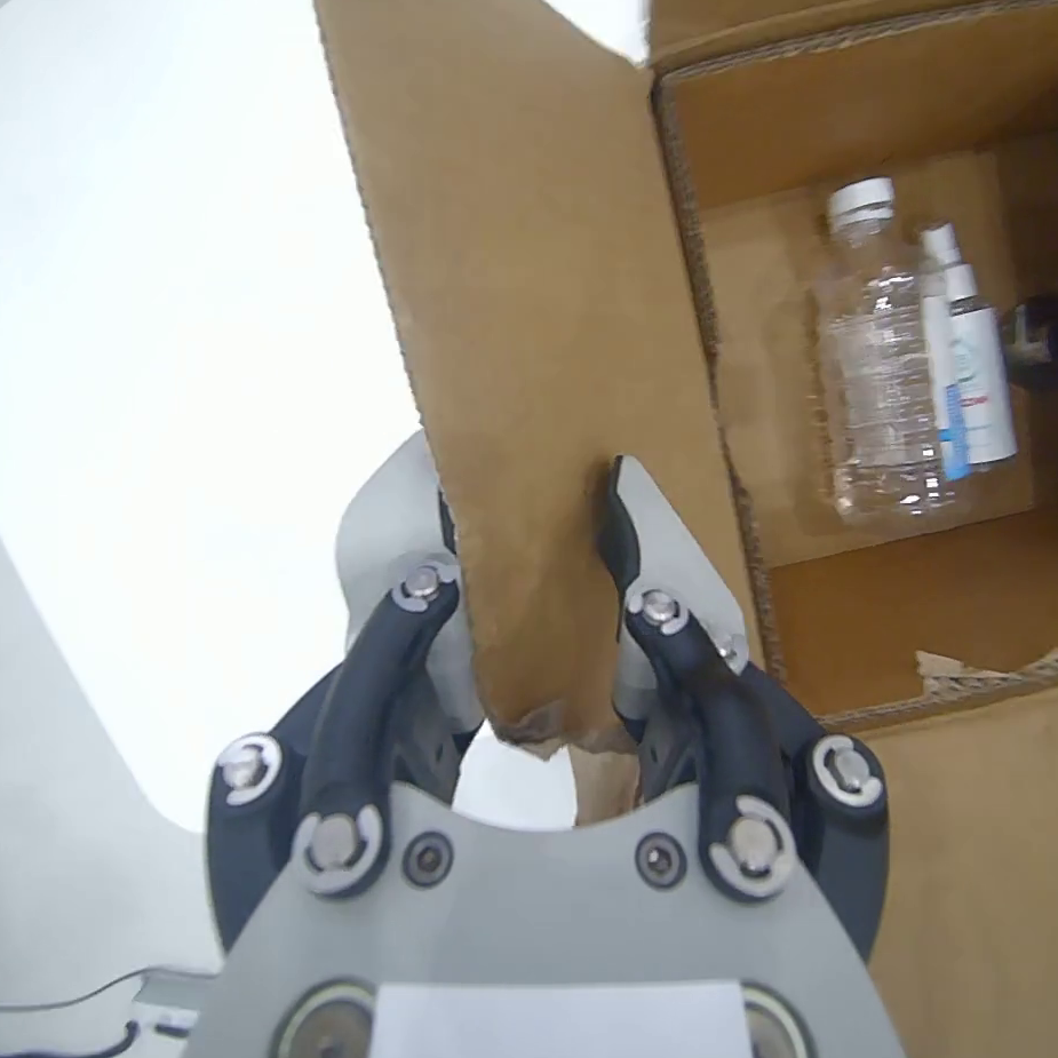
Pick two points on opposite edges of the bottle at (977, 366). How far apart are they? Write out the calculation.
True size ≈ 13.5 cm
Opposite edges: (947, 223), (999, 464)
Size in pixels = √((999 − 947)² + (464 − 223)²) = 247 px
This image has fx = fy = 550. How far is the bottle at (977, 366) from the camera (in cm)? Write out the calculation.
Distance = focal length × true size / size in pixels = 550 × 13.5 / 247 = 30.1 cm
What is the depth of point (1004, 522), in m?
0.305
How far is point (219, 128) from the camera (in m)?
0.323
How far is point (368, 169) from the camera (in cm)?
8.1
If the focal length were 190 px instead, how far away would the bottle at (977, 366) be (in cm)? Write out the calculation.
Distance = focal length × true size / size in pixels = 190 × 13.5 / 247 = 10.4 cm
